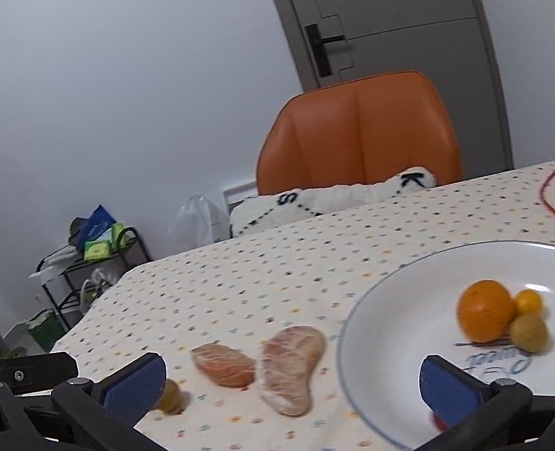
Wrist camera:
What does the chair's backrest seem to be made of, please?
Leather or imitation leather
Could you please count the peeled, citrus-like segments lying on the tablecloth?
Two segments
I'd like the distance from the camera to the small yellow fruit at (528, 303). [centimeters] Number only.
23.5
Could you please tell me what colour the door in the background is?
The door is grey.
What distance separates the point at (426, 203) from the camera in centimeters? Number only.
50.3
